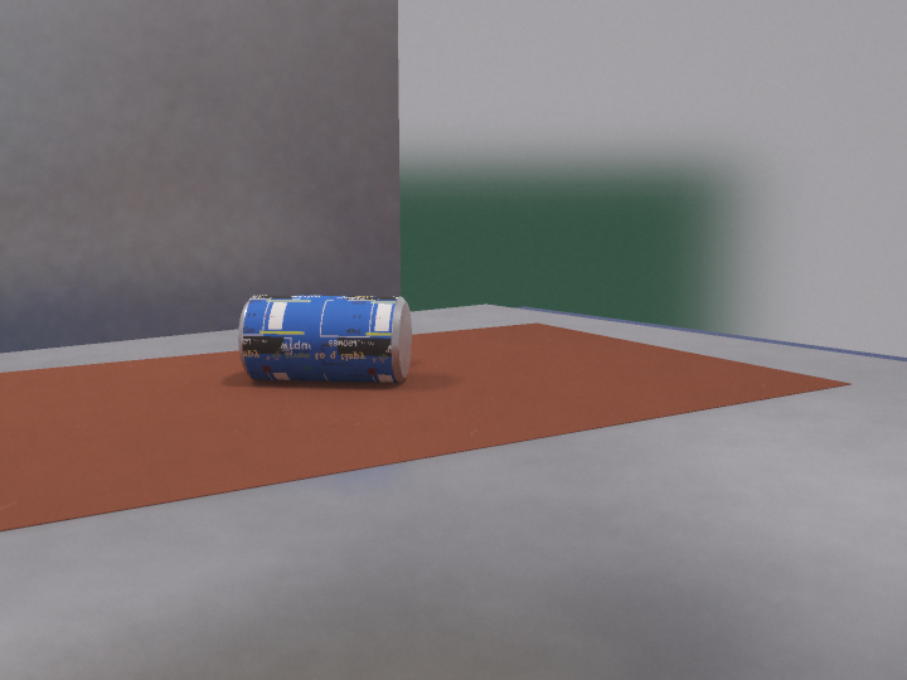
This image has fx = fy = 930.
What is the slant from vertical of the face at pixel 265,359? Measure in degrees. 21
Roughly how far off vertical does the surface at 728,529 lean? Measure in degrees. 90
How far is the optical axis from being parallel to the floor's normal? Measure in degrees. 81
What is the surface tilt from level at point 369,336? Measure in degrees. 78
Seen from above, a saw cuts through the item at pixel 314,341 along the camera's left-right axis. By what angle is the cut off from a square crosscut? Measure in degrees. 83
